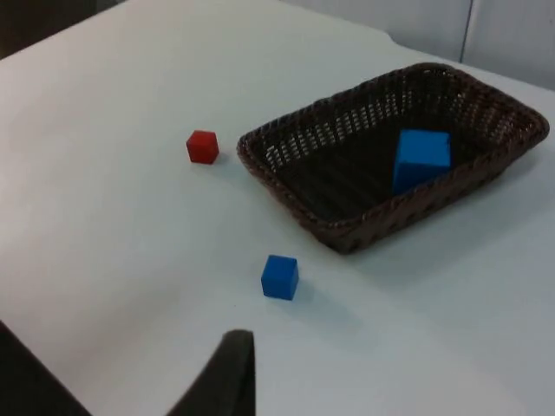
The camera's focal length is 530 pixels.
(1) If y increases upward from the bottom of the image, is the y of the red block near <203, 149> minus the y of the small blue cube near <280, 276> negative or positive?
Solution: Positive.
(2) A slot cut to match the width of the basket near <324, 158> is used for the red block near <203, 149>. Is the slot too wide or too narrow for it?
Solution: Too wide.
